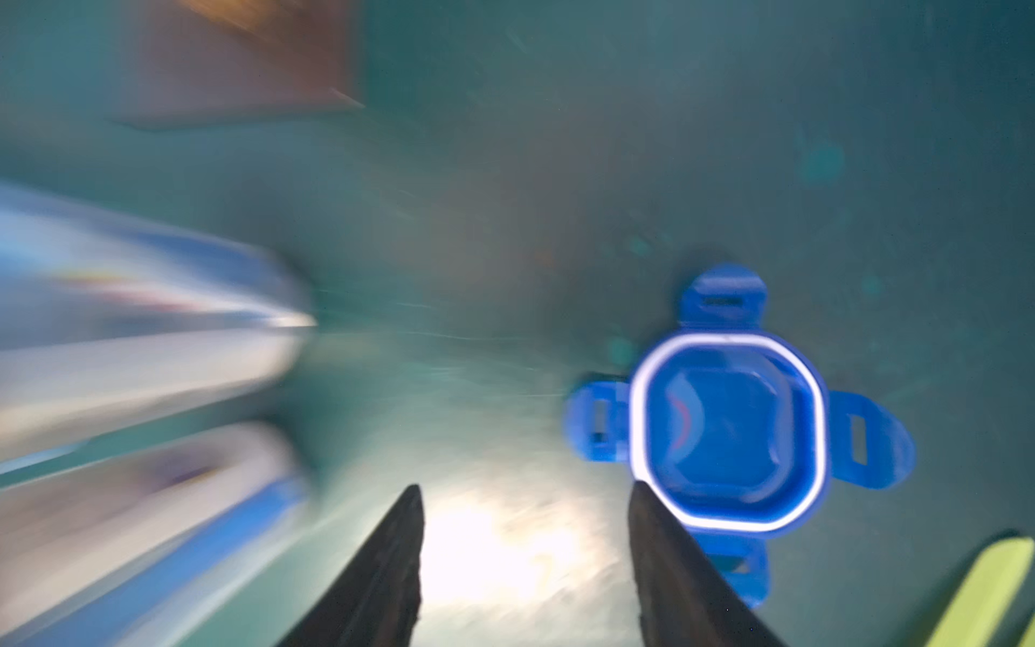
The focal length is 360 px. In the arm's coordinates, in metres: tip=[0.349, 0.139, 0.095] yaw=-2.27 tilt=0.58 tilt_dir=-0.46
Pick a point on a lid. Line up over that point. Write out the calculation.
Lid: at (728, 410)
Spot straight below the gripper: (546, 431)
Offset right in the picture ~ 0.084 m
Offset up in the picture ~ 0.012 m
Picture right, in the arm's axes = (cos(yaw), sin(yaw)) = (cos(-2.27), sin(-2.27)) = (-0.644, -0.765)
Picture up, in the arm's axes = (-sin(yaw), cos(yaw)) = (0.765, -0.644)
Move = offset right * picture right + offset up * picture up = 0.084 * (-0.644, -0.765) + 0.012 * (0.765, -0.644) = (-0.045, -0.072) m
Goal = tip + move = (0.349, 0.139) + (-0.045, -0.072) = (0.304, 0.067) m
Length of the move = sqrt((-0.045)**2 + (-0.072)**2) = 0.085 m
Lined up before moving (within 0.02 m)? 0.085 >= 0.02, so no
